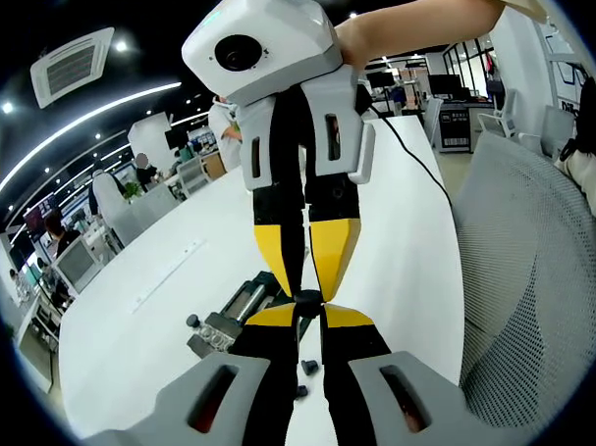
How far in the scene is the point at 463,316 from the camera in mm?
159

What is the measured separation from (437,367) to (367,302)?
4.79 inches

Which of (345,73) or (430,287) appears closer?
(345,73)

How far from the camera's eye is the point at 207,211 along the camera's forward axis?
74.9cm

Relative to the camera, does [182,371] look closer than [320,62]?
No

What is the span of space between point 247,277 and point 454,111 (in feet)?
9.650

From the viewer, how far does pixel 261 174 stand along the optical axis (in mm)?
121

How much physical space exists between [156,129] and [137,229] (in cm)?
450.7

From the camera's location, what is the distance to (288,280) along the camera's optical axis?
11.8 centimetres

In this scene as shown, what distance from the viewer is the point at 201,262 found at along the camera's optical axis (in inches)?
17.31

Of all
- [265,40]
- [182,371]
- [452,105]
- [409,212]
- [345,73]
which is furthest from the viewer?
[452,105]

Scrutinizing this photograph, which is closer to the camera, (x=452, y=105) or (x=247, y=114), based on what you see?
(x=247, y=114)

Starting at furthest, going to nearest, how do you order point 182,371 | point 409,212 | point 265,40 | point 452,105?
point 452,105 → point 409,212 → point 182,371 → point 265,40

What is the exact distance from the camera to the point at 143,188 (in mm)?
2484

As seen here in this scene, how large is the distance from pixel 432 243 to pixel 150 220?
1.347 m

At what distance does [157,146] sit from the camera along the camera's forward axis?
391.4 cm

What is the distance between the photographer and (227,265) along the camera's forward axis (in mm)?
400

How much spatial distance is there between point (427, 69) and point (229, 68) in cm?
585.7

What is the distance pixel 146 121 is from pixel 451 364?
5.767m

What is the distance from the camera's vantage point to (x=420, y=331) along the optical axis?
17.2 centimetres

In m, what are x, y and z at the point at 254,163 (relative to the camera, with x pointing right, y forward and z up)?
(-0.027, 0.125, 0.038)

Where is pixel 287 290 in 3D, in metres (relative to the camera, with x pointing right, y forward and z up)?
(-0.007, 0.120, -0.041)

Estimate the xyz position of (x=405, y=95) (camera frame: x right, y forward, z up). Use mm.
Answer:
(2363, 3535, 2832)
